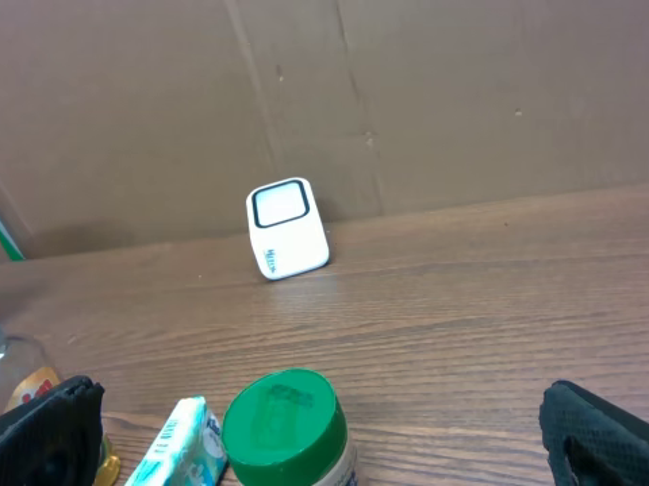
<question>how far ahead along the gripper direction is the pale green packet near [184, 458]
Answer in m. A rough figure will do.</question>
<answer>0.12 meters.</answer>
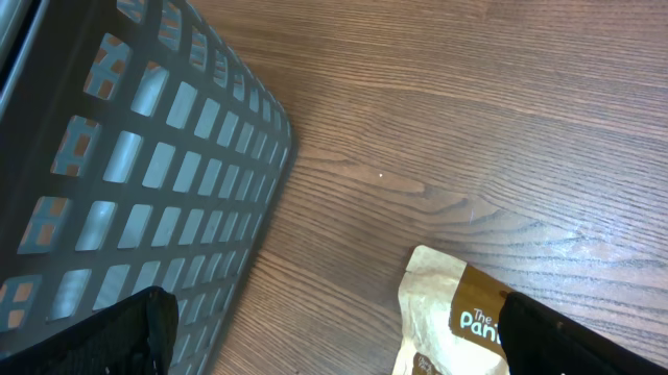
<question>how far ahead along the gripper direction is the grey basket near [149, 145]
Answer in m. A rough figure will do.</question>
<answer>0.10 meters.</answer>
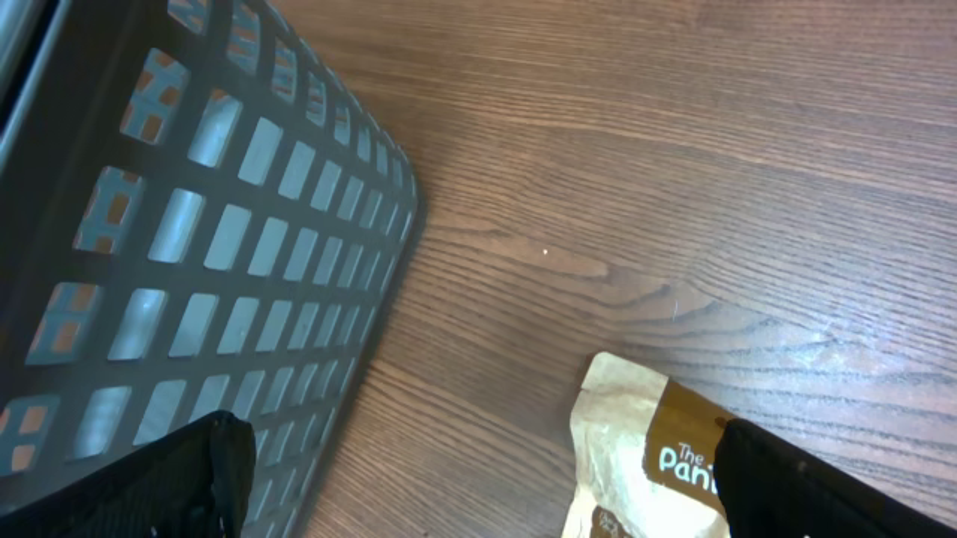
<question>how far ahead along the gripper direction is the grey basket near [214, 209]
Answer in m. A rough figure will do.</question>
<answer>0.10 meters.</answer>
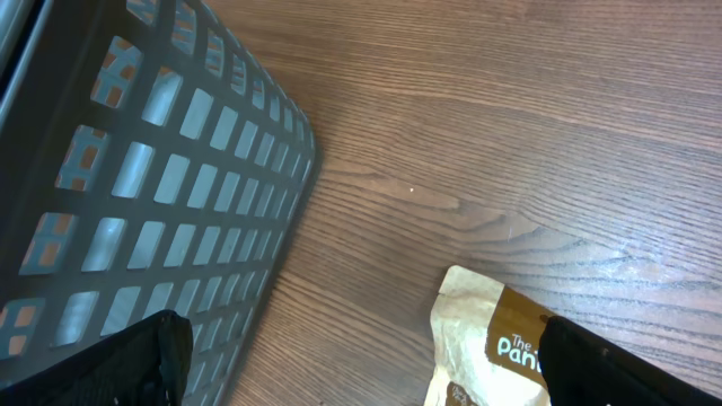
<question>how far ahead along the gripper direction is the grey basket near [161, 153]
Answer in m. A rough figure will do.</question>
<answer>0.10 meters.</answer>
